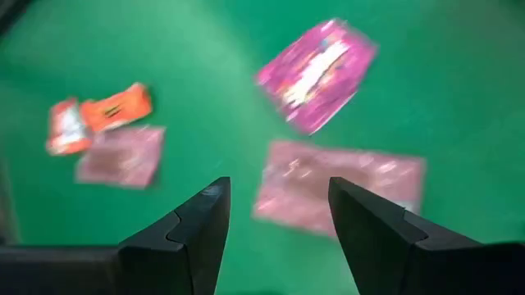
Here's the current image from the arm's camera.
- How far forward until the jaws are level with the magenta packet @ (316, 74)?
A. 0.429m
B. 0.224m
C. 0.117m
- C
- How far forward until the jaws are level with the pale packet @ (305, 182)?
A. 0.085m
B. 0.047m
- A
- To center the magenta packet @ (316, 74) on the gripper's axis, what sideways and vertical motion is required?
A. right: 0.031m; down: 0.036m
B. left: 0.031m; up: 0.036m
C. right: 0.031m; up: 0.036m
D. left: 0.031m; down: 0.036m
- C
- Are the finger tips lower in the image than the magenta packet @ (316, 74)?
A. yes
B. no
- A
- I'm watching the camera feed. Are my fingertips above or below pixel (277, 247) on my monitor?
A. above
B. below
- A
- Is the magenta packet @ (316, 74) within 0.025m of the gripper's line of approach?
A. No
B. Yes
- A
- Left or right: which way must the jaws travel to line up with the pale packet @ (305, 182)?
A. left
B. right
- B
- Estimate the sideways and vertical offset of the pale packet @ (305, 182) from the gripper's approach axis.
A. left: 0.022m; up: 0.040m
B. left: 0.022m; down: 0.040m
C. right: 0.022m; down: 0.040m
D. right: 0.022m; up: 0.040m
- C
